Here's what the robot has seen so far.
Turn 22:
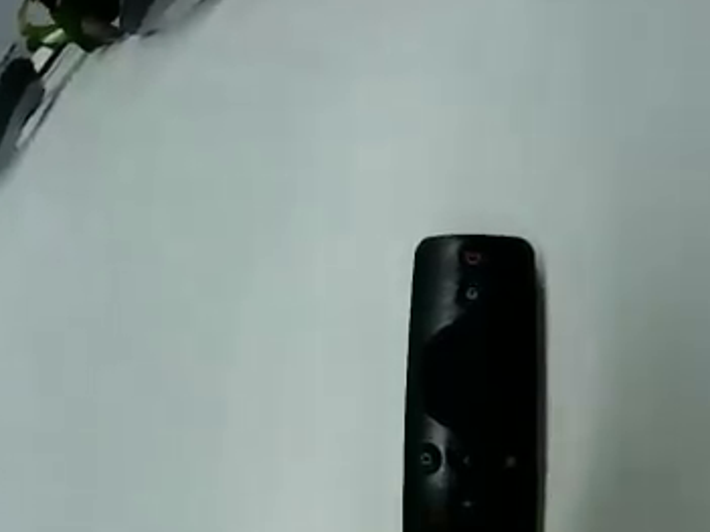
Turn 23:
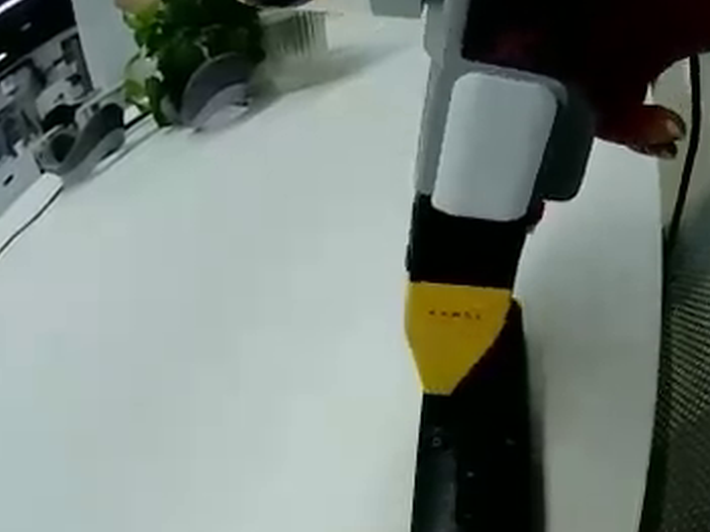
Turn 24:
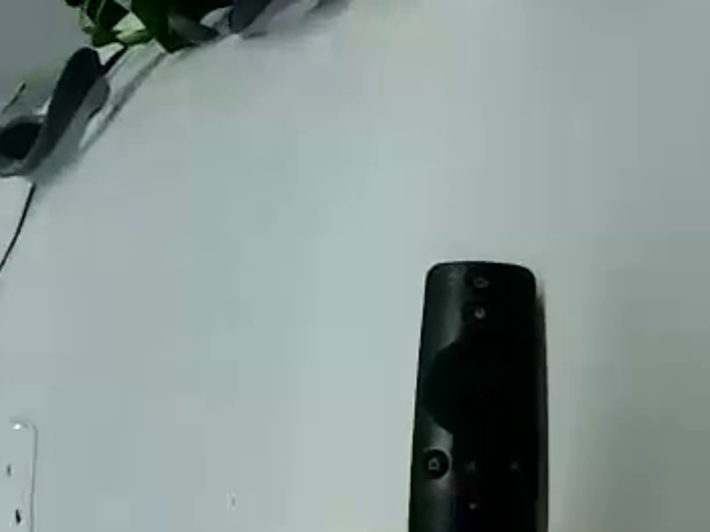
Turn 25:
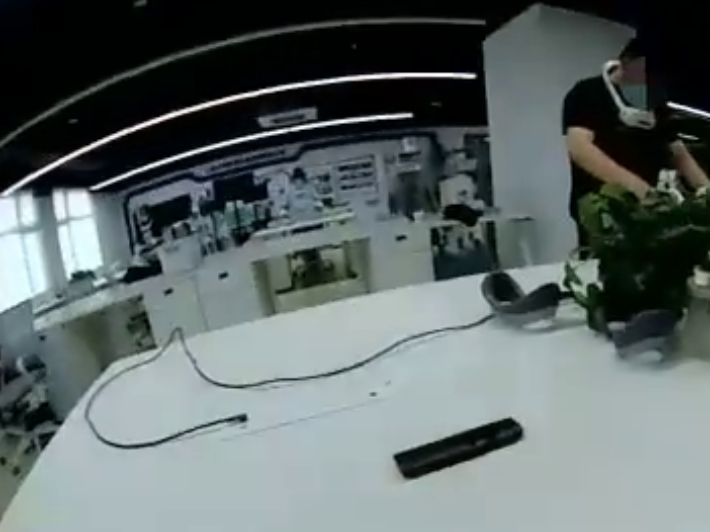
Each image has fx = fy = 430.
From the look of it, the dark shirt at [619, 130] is 1.450 metres from the camera.
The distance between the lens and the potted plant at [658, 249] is 0.554 metres.
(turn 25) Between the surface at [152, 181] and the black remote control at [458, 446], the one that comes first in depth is the black remote control at [458, 446].
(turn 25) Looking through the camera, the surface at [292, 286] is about 3.355 metres away.
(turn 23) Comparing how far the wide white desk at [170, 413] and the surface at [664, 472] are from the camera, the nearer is the surface at [664, 472].
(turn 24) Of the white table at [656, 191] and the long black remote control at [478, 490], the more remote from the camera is the white table.
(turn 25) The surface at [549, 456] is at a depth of 0.380 metres.
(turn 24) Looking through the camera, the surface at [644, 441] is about 0.104 metres away.
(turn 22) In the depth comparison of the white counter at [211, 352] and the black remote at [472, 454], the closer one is the black remote.
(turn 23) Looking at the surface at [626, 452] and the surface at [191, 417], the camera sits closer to the surface at [626, 452].
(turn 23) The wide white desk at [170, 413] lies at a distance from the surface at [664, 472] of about 0.211 metres.
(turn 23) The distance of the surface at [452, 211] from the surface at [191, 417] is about 0.151 metres.
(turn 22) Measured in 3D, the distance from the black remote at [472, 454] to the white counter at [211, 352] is 0.108 metres.
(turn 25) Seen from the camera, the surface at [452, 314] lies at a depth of 0.893 metres.
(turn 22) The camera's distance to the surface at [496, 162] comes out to 0.152 metres.
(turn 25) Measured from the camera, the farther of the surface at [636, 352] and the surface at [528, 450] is the surface at [636, 352].
